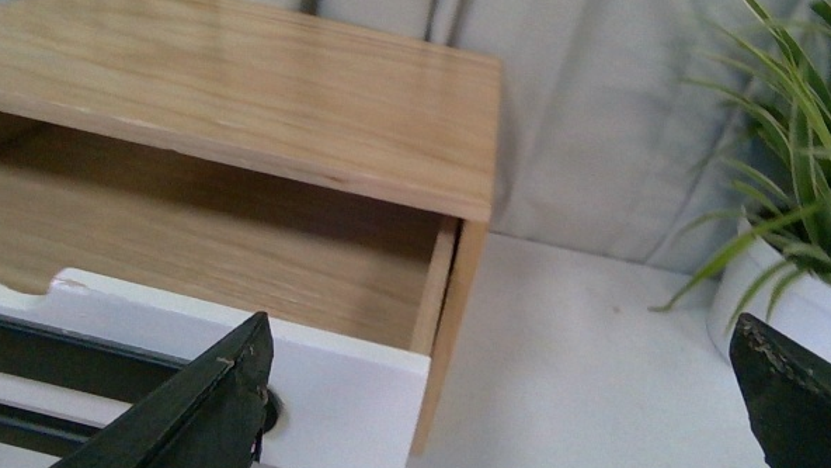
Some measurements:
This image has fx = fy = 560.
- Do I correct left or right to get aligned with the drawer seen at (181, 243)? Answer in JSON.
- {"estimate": "left"}
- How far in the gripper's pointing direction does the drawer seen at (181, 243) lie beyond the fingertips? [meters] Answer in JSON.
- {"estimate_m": 0.203}
